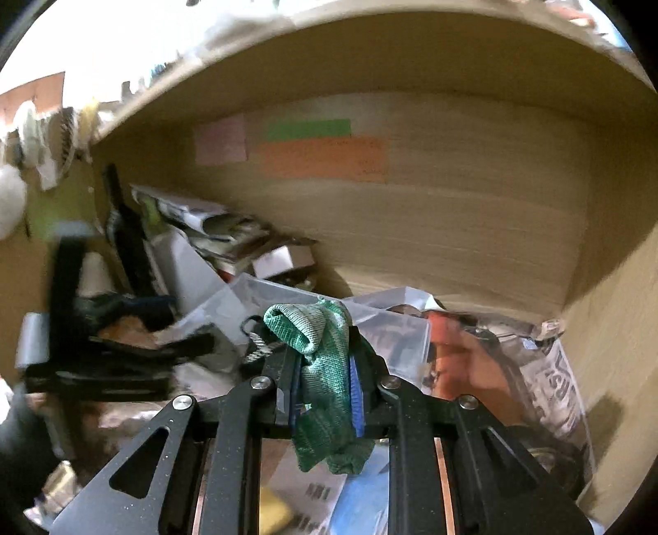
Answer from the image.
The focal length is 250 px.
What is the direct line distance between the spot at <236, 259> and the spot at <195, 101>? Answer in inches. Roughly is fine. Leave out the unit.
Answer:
9
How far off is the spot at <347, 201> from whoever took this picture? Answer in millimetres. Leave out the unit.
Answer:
359
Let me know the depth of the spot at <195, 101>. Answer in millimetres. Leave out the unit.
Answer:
227
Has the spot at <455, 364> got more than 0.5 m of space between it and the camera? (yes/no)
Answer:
No
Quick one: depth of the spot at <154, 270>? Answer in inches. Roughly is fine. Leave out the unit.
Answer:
13
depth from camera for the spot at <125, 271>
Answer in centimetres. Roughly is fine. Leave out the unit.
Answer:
31
